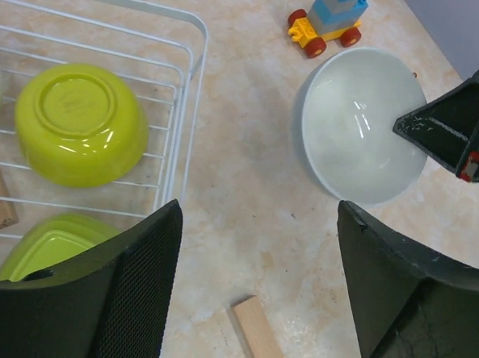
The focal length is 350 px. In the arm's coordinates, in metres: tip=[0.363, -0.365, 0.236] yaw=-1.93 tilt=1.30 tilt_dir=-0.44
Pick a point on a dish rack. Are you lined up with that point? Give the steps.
Dish rack: at (46, 22)
Where the gripper would land, going straight down: (196, 271)
Error right in the image ≈ -0.186 m
Error up in the image ≈ 0.253 m
Image right, in the arm's axes = (cos(yaw), sin(yaw)) = (cos(-1.93), sin(-1.93)) = (-0.352, -0.936)
Image up, in the arm's axes = (-sin(yaw), cos(yaw)) = (0.936, -0.352)
Move = error right × image right + error up × image up = -0.186 × (-0.352, -0.936) + 0.253 × (0.936, -0.352) = (0.302, 0.085) m
New position = tip + move = (0.363, -0.365) + (0.302, 0.085) = (0.665, -0.280) m
Length of the move = √(0.302² + 0.085²) = 0.314 m
Lined up (within 0.02 m)? 0.314 ≥ 0.02, so no
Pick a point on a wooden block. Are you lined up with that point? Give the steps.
Wooden block: at (250, 315)
Where the gripper would land, going straight down: (196, 271)
Error right in the image ≈ 0.052 m
Error up in the image ≈ -0.038 m
Image right, in the arm's axes = (cos(yaw), sin(yaw)) = (cos(-1.93), sin(-1.93)) = (-0.352, -0.936)
Image up, in the arm's axes = (-sin(yaw), cos(yaw)) = (0.936, -0.352)
Move = error right × image right + error up × image up = 0.052 × (-0.352, -0.936) + (-0.038) × (0.936, -0.352) = (-0.054, -0.035) m
New position = tip + move = (0.363, -0.365) + (-0.054, -0.035) = (0.309, -0.400) m
Length of the move = √((-0.054)² + (-0.035)²) = 0.064 m
Lined up (within 0.02 m)? 0.064 ≥ 0.02, so no
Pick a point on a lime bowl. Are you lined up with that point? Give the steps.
Lime bowl: at (79, 114)
Where the gripper would land, going straight down: (196, 271)
Error right in the image ≈ -0.113 m
Error up in the image ≈ 0.108 m
Image right, in the arm's axes = (cos(yaw), sin(yaw)) = (cos(-1.93), sin(-1.93)) = (-0.352, -0.936)
Image up, in the arm's axes = (-sin(yaw), cos(yaw)) = (0.936, -0.352)
Move = error right × image right + error up × image up = -0.113 × (-0.352, -0.936) + 0.108 × (0.936, -0.352) = (0.141, 0.068) m
New position = tip + move = (0.363, -0.365) + (0.141, 0.068) = (0.504, -0.297) m
Length of the move = √(0.141² + 0.068²) = 0.157 m
Lined up (within 0.02 m)? 0.157 ≥ 0.02, so no
